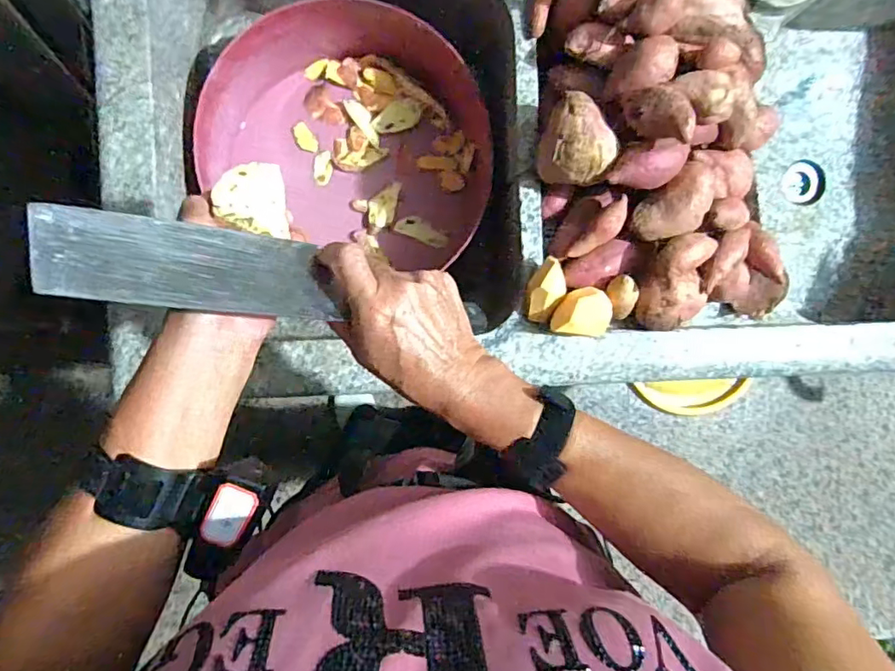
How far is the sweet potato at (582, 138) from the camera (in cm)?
56.0
